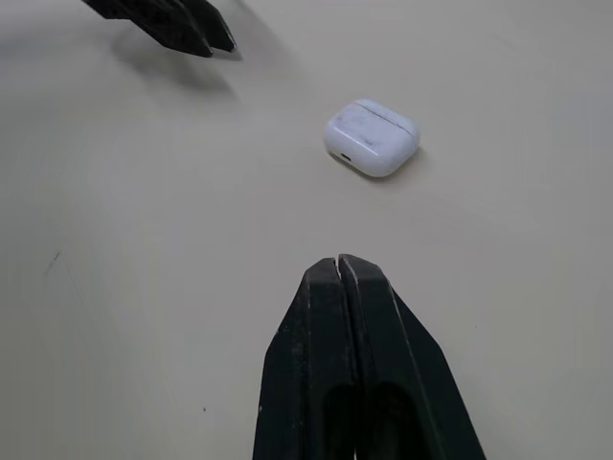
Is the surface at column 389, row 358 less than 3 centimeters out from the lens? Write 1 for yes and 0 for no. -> 0
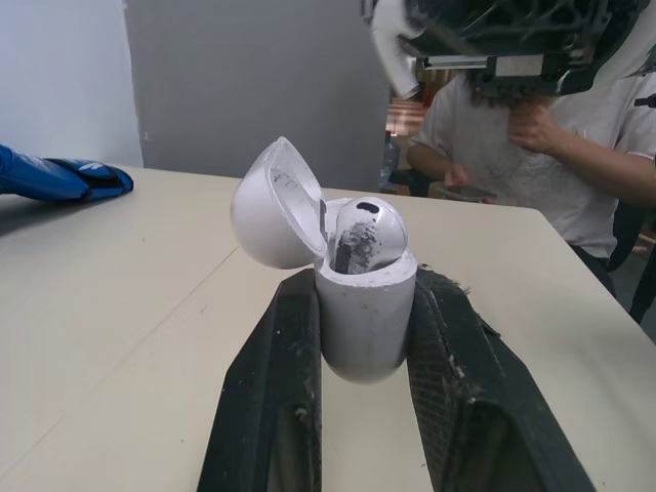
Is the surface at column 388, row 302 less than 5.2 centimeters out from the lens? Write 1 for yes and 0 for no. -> 0
